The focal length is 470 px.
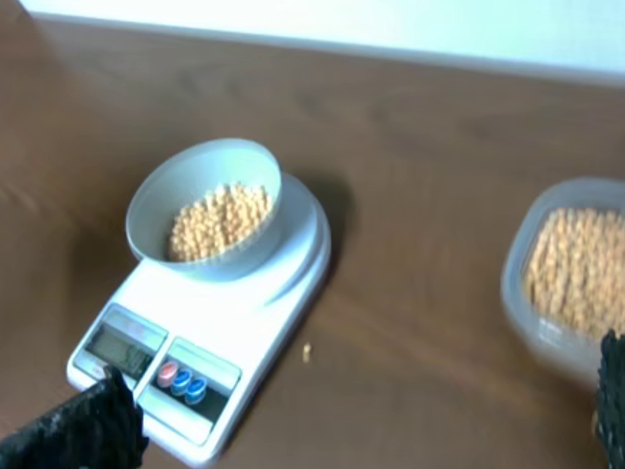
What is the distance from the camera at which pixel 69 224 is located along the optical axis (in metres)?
0.503

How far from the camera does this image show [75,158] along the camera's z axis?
0.575 meters

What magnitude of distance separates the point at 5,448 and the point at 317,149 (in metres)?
0.421

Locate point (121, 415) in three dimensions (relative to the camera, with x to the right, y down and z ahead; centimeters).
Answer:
(-3.8, 3.6, 9.5)

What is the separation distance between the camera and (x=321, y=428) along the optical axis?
0.307 metres

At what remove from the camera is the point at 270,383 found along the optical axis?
1.102 feet

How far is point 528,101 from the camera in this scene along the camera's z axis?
1.437 ft

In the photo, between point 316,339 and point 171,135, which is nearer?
point 316,339

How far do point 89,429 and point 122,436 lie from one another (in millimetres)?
12

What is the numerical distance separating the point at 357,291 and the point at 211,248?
11.5 cm

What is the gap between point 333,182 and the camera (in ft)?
1.438

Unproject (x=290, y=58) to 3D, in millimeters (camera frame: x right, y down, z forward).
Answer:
(-27, -223, 592)

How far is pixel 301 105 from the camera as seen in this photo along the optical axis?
52.5cm

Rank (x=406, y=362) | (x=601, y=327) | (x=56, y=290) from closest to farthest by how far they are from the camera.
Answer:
(x=601, y=327) → (x=406, y=362) → (x=56, y=290)

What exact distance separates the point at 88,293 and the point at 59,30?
23.95 inches

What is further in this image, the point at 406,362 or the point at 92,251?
the point at 92,251

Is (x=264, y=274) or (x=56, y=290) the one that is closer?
(x=264, y=274)

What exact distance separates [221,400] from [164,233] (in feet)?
0.449

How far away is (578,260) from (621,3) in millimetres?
271

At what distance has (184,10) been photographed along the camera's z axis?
68.5cm

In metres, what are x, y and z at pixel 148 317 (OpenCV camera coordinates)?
(-0.127, 0.065, 0.373)

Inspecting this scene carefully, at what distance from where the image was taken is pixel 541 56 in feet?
1.500

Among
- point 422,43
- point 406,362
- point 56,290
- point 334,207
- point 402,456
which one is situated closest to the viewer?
point 402,456
